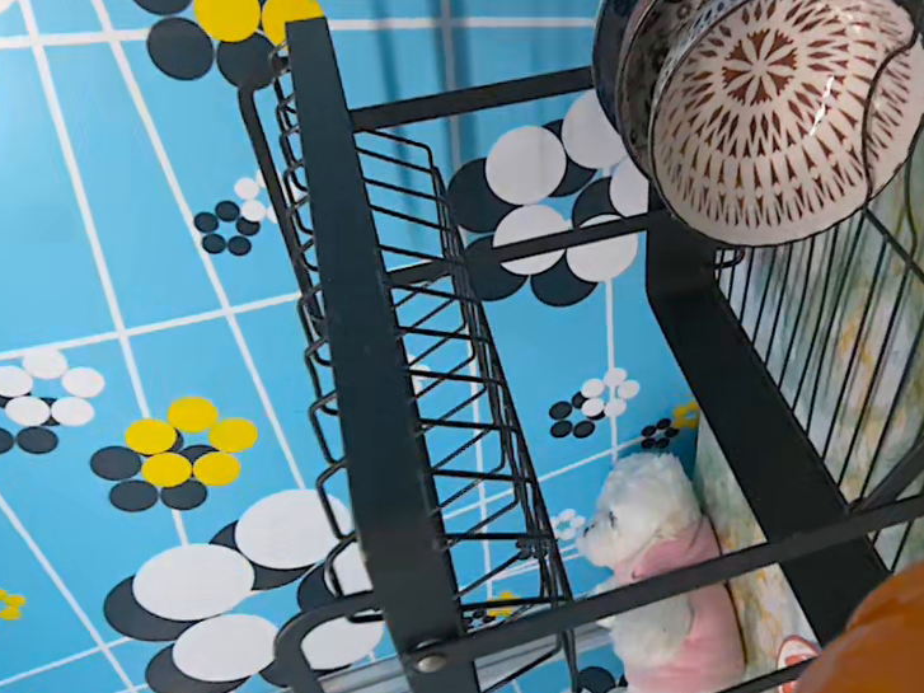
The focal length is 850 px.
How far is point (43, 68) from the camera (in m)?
0.452
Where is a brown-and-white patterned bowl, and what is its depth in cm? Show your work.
Location: (787, 102)
Opposite edges: (667, 61), (907, 154)
Apparent span = √((907 − 667)² + (154 − 61)²) = 257 px
Real span ≈ 10.7 cm
Distance = focal length × real span / apparent span = 850 × 10.7 / 257 = 35.4 cm
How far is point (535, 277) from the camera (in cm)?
64.2
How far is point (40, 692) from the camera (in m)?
0.754
